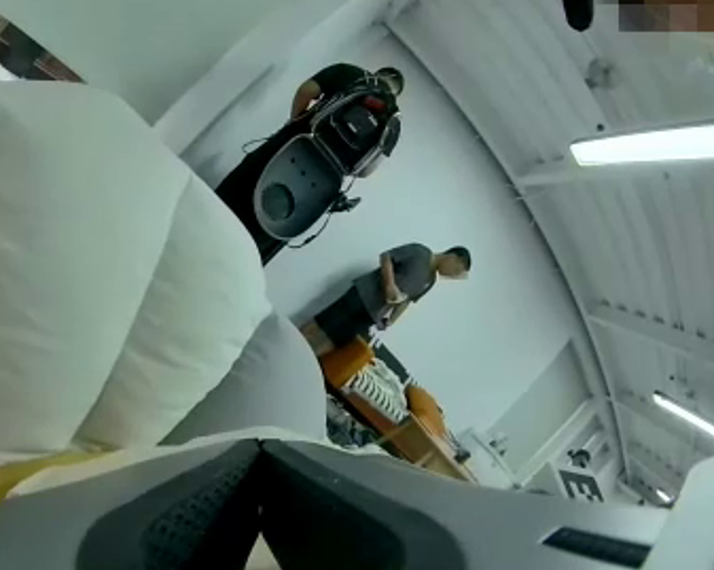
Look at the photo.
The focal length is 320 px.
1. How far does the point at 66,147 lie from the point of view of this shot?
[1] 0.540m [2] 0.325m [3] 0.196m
3
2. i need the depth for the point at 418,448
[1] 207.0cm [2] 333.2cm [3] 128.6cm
1
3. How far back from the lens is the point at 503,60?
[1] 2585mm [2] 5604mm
1
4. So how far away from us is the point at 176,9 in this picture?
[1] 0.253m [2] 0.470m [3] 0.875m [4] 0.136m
3
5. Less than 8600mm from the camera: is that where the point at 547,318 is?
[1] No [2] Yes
2
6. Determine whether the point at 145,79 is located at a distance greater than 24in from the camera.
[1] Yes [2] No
1
